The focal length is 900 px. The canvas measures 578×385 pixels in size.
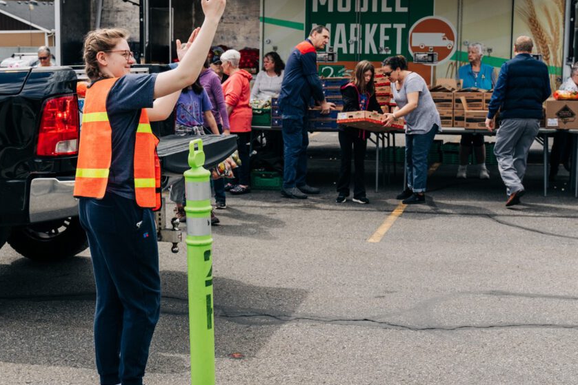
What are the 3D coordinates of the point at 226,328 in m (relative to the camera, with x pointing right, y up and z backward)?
(-0.40, -0.87, -5.74)

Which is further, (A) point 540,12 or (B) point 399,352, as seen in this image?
(A) point 540,12

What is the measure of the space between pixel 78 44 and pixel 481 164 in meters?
6.88

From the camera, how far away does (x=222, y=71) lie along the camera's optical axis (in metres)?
12.0

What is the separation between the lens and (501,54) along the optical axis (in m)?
13.3

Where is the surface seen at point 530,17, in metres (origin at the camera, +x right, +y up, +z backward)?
(3.49, 2.53, -13.09)

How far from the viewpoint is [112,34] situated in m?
4.29

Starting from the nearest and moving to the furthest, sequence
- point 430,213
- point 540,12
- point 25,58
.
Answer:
point 430,213 → point 540,12 → point 25,58

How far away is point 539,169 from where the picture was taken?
1375cm

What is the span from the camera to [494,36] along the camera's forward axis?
13.3 meters

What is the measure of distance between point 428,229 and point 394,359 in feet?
13.5

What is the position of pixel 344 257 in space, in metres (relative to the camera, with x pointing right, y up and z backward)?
(0.48, -0.57, -7.81)

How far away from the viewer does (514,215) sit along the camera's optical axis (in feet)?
32.5

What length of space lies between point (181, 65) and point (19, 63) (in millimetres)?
41542

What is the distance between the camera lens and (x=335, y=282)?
6.95m

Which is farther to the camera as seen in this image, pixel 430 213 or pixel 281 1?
pixel 281 1

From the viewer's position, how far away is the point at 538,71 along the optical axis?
33.6 feet

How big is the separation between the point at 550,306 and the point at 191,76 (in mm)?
3408

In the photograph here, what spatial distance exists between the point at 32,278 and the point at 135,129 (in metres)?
3.27

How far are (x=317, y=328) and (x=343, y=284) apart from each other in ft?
3.86

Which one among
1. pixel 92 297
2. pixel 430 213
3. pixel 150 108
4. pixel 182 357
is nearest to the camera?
pixel 150 108

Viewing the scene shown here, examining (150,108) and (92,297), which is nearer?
(150,108)

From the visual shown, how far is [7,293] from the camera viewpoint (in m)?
6.65
